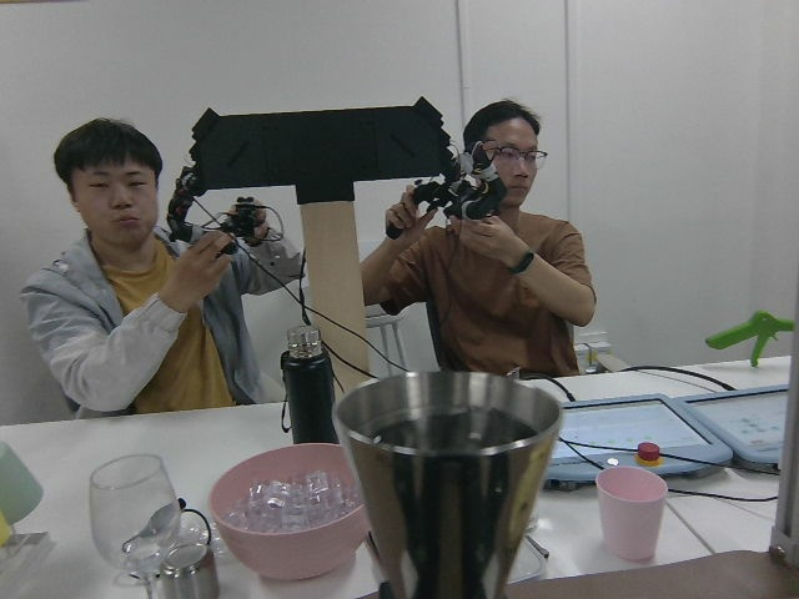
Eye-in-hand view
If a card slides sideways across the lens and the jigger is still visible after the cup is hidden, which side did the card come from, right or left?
right
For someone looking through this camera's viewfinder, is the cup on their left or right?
right
